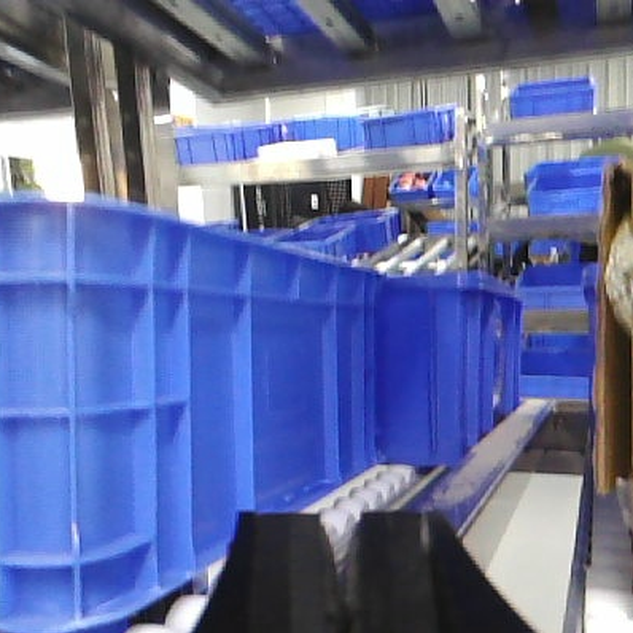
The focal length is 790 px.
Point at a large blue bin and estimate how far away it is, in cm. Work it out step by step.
Position in the image: (72, 385)
Opposite edges: (103, 202), (103, 622)
Apparent span = 622 - 202 = 420 px
True span: about 15.6 cm
Depth = focal length * true span / apparent span = 790 * 15.6 / 420 = 29.3 cm
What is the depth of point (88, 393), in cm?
29.8
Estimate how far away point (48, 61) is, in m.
1.02
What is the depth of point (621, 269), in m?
0.33
